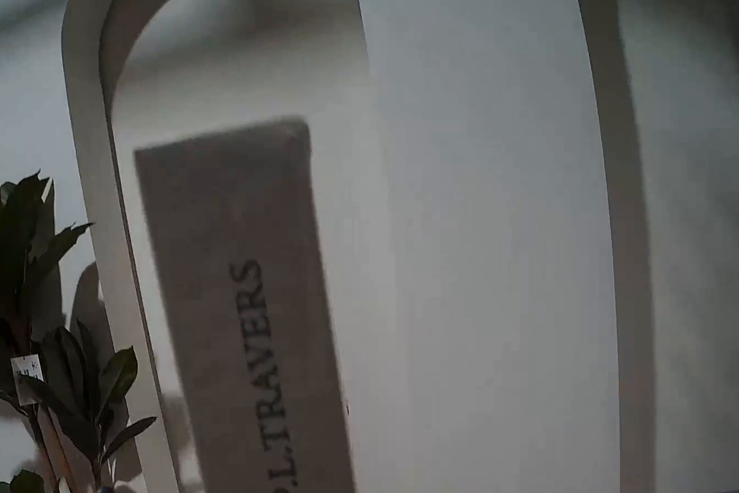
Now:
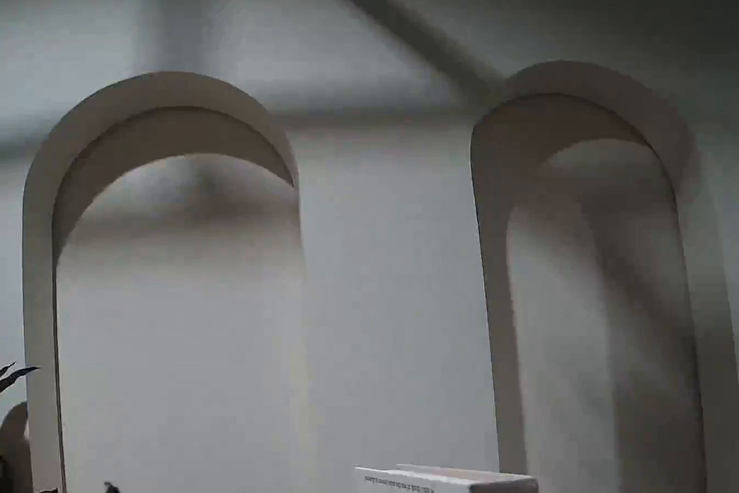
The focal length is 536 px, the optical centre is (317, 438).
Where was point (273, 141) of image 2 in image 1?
out of view
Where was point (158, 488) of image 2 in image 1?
hidden
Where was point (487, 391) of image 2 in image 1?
[599, 197]
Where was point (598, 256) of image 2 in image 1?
[730, 35]
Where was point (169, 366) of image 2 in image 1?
hidden
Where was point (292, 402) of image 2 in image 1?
[372, 232]
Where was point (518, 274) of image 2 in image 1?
[635, 56]
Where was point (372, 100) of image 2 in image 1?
out of view
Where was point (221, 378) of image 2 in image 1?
hidden
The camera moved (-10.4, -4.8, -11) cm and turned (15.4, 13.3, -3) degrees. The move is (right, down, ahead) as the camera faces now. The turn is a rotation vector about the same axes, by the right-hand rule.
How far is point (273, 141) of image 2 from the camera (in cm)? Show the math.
Match in image 1: out of view, so can't triangulate
Depth ≈ 162.5 cm
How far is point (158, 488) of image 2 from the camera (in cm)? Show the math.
Match in image 1: hidden, so can't triangulate
Depth ≈ 164.3 cm
